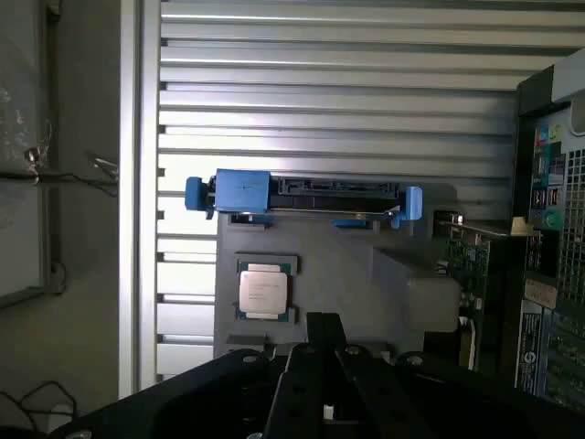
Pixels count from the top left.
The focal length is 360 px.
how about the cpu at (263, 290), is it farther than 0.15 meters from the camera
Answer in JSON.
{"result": true}
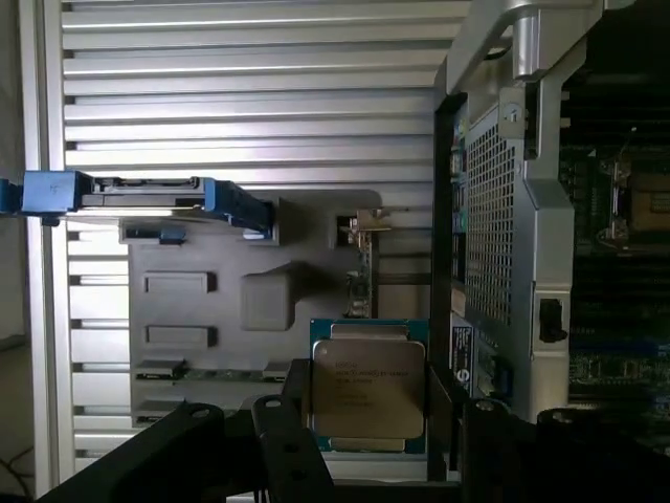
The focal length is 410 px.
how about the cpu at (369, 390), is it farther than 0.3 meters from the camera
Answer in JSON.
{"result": false}
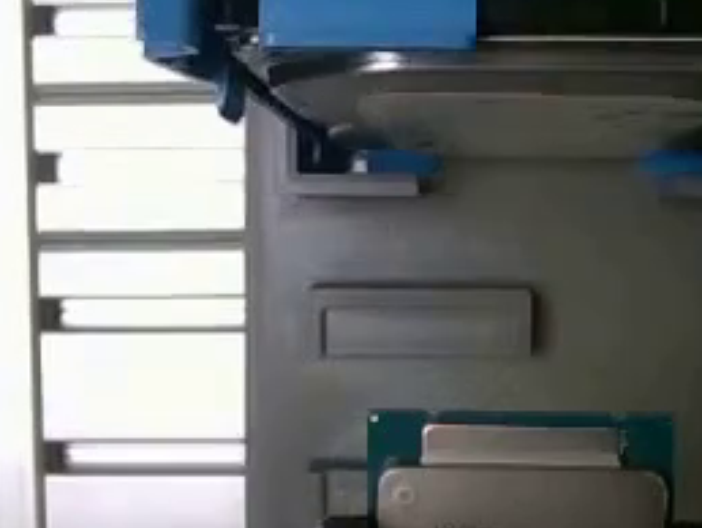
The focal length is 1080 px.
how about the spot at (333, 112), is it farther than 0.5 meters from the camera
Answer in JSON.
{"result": false}
